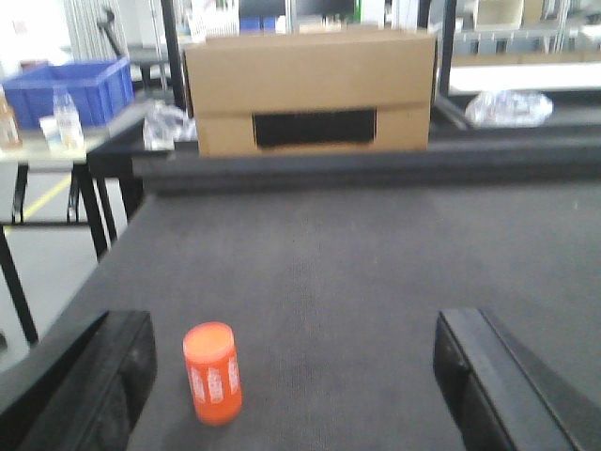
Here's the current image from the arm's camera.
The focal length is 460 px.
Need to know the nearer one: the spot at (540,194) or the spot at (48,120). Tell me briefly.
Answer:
Going with the spot at (540,194).
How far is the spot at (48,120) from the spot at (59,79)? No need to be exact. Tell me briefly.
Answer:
Somewhere around 45 centimeters.
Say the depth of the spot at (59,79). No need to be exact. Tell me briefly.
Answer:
Somewhere near 176 centimeters.
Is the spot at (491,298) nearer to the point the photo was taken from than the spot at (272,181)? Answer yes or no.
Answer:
Yes
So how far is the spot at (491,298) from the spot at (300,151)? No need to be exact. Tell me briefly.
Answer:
The distance is about 46 centimeters.
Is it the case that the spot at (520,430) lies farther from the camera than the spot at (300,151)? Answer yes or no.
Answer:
No
